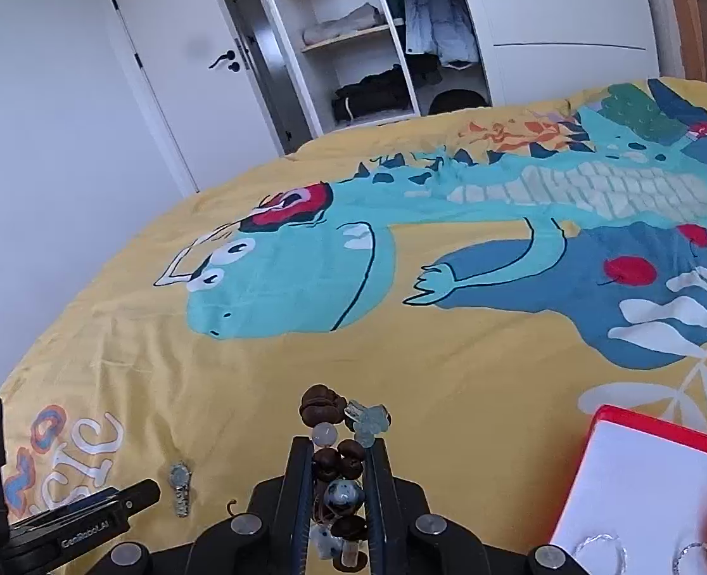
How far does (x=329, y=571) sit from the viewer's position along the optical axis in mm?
206

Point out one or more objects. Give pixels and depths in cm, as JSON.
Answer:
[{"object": "open wardrobe", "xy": [361, 25], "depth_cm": 127.6}]

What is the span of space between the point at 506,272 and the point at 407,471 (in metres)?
0.240

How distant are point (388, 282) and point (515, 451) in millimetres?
250

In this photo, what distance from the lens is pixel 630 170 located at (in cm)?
52.0

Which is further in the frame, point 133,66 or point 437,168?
point 133,66

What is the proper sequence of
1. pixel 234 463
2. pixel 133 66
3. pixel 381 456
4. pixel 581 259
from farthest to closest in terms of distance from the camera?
pixel 133 66 → pixel 581 259 → pixel 234 463 → pixel 381 456

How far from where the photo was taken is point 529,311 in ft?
1.111

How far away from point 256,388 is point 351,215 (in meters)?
0.355

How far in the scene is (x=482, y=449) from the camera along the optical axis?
249 mm

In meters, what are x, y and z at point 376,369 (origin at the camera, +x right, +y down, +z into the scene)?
(0.021, 0.072, 0.343)

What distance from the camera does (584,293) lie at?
337mm

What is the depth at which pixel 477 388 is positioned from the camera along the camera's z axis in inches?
11.52

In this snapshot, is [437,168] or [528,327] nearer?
[528,327]

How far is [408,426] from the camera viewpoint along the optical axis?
28.6 cm

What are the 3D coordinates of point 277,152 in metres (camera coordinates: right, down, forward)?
(-0.355, -0.661, 1.792)

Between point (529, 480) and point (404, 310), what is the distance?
0.217 m

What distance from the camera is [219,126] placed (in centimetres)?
185.5
